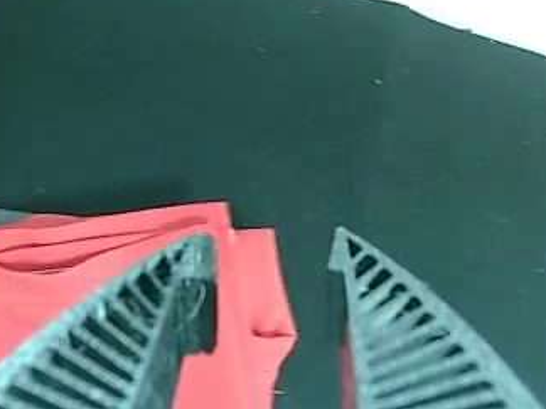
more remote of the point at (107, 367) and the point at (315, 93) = point at (315, 93)
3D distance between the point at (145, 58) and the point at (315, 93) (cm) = 9.4
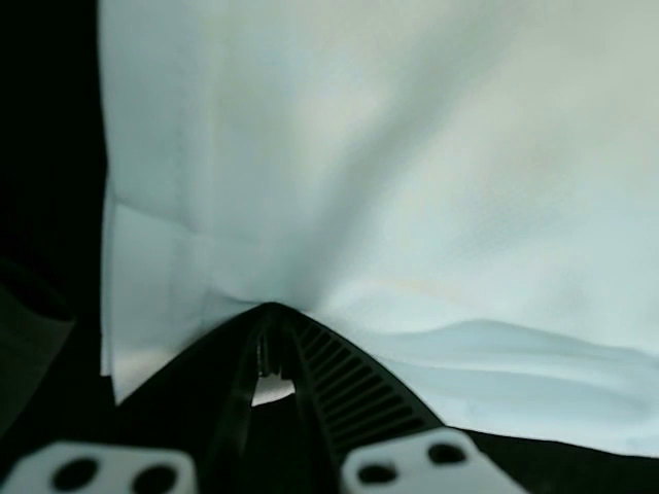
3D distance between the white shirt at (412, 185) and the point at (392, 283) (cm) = 3.4
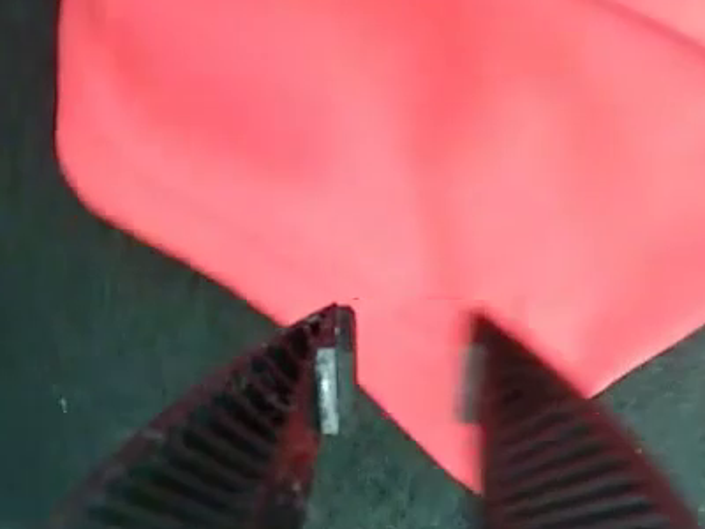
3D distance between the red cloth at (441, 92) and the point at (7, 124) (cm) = 8.3
